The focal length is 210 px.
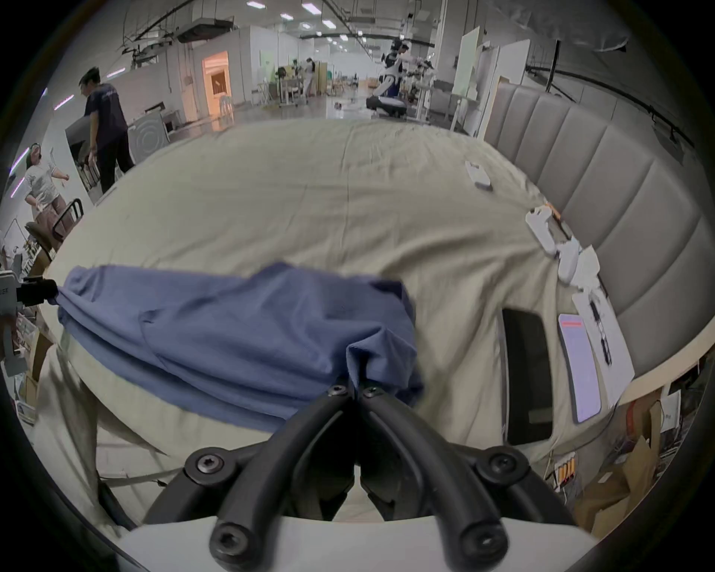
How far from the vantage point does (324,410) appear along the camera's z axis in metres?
0.071

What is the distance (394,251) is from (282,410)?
0.705ft

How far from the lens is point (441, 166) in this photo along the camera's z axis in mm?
451

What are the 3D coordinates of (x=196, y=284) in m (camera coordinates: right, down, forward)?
(-0.176, -0.002, 0.188)

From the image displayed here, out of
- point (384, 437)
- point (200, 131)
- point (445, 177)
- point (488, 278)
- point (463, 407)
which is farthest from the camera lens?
point (200, 131)

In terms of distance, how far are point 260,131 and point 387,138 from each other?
0.493 meters

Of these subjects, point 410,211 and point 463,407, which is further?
point 410,211

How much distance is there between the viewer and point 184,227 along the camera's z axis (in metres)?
0.275

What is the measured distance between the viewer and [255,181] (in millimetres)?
360

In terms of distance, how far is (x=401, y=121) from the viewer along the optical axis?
9.018 feet

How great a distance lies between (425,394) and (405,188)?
34.2 cm

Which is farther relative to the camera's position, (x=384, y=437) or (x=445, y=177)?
(x=445, y=177)

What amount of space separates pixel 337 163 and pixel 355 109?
4.335m

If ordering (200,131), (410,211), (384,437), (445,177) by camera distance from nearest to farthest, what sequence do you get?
(384,437)
(410,211)
(445,177)
(200,131)

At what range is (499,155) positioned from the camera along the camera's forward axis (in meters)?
0.604

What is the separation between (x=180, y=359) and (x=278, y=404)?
96mm

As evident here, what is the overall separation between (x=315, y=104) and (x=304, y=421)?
5625mm

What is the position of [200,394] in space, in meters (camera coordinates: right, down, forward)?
(-0.142, 0.098, 0.139)

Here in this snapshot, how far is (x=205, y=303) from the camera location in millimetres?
173

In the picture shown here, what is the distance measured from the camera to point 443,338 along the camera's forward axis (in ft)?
0.648

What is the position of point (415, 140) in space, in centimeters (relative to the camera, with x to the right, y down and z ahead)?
(19.0, -48.4, 57.7)

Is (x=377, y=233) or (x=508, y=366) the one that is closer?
(x=508, y=366)

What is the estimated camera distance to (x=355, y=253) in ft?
0.842
